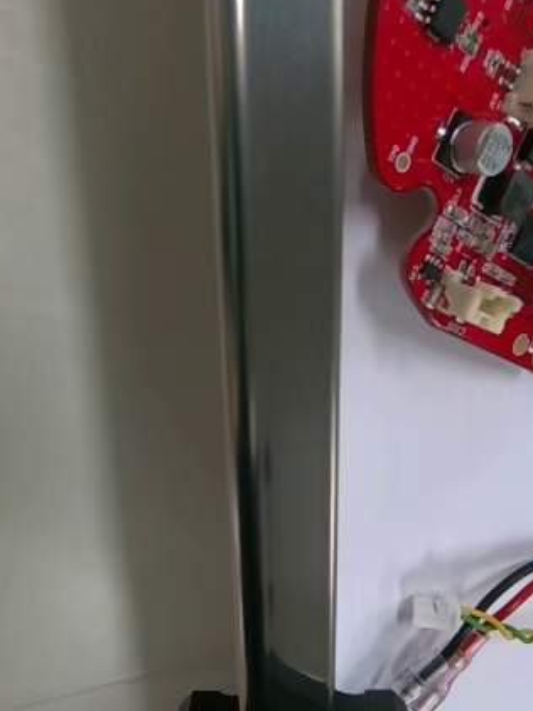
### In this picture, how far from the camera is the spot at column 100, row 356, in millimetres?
Approximately 99mm.

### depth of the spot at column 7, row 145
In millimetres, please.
89mm from the camera.

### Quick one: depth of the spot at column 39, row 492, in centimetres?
It's about 10.5cm away.

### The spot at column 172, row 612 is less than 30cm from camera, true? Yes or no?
Yes

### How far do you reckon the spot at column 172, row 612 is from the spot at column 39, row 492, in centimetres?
Around 3.5cm, point to point.

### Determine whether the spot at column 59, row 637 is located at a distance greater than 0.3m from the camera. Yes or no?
No

